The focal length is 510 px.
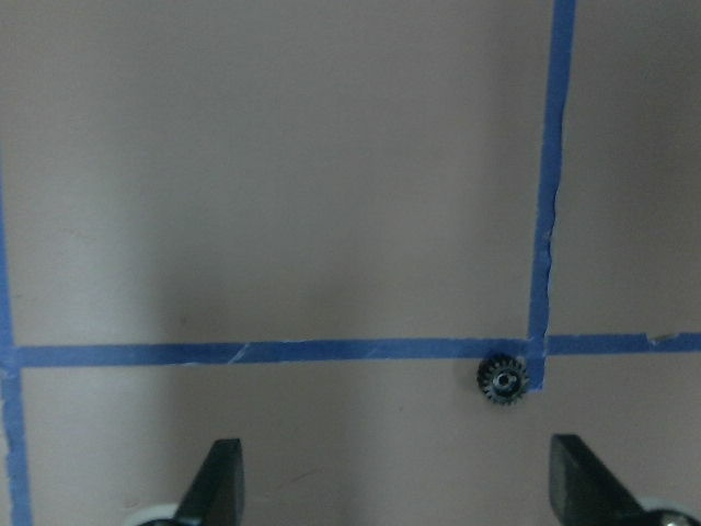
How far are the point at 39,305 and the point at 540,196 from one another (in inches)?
9.04

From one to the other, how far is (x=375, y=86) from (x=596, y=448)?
20.5 centimetres

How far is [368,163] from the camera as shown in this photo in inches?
8.83

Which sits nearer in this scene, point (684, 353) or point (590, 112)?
point (590, 112)

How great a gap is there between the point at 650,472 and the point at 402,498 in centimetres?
12.7

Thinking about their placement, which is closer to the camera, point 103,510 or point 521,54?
point 521,54

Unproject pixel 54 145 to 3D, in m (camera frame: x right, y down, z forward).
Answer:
(-0.127, -0.051, 0.215)

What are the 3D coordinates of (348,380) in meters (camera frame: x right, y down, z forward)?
(-0.002, 0.055, 0.239)

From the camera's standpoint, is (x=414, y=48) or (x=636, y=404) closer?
(x=414, y=48)

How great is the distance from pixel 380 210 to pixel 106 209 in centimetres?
11.9

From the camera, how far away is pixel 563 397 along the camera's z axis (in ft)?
0.812

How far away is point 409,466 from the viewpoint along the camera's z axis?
248 mm

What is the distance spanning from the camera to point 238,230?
22.5 centimetres

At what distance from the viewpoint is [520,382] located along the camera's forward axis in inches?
9.27

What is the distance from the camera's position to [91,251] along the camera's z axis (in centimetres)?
22.3

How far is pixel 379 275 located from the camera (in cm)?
23.3

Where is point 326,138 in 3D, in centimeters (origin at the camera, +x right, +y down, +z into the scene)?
(-1.2, -5.5, 22.2)

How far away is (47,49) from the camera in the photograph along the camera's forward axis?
0.209 metres

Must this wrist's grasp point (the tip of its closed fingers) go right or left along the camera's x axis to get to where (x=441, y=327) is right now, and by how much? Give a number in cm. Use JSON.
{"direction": "right", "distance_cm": 2.9}

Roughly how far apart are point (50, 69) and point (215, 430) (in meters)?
0.172

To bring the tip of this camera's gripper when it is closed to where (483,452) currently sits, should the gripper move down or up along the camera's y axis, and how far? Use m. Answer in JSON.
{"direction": "down", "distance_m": 0.034}

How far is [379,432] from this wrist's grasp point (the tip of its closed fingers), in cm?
8.7

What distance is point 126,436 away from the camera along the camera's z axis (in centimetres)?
23.7

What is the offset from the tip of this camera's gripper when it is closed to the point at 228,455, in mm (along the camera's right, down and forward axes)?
(-45, -7, -27)

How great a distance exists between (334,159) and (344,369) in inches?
3.81
